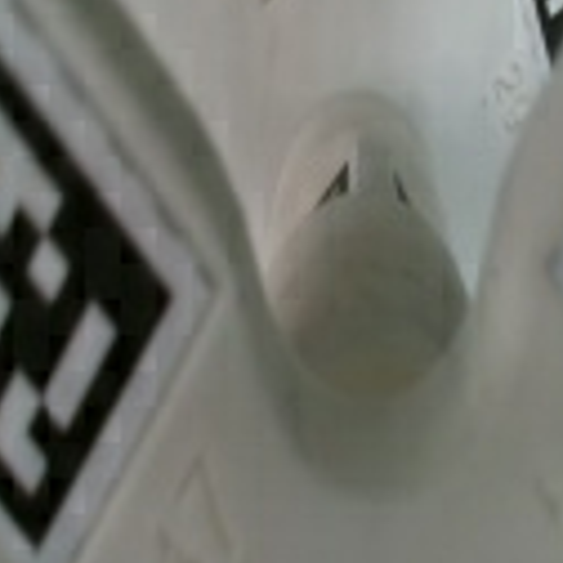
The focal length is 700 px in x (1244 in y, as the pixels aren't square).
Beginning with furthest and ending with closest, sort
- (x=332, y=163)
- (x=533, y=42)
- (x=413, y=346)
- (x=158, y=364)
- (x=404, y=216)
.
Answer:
(x=533, y=42) > (x=332, y=163) > (x=404, y=216) > (x=413, y=346) > (x=158, y=364)

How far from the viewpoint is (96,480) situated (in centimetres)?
6.5

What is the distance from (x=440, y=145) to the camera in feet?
0.571

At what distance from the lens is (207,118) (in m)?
0.177

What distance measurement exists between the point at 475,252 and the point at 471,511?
11.9cm

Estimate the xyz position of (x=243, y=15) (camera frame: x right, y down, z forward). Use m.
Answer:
(-0.009, -0.036, 0.172)

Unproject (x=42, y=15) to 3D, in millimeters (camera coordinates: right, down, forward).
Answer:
(-18, -11, 56)

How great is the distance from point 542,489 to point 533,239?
0.014 metres

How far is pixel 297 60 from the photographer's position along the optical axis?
6.82 inches

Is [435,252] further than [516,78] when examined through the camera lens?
No

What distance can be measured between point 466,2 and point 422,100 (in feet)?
0.055

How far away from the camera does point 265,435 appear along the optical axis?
0.211 ft

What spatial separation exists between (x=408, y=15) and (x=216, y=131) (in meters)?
0.050

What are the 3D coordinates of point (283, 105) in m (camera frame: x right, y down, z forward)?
(0.001, -0.025, 0.175)

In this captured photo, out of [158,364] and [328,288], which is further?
[328,288]

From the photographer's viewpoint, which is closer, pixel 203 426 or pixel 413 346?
pixel 203 426

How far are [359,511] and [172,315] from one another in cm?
2.0

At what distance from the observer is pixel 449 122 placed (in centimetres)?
17.3

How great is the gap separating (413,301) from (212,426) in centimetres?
4.0

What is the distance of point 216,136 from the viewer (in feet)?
0.584

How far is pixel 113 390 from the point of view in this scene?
63 millimetres

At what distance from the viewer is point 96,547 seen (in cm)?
6.6

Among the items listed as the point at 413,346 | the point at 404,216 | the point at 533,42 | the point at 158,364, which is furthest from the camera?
the point at 533,42
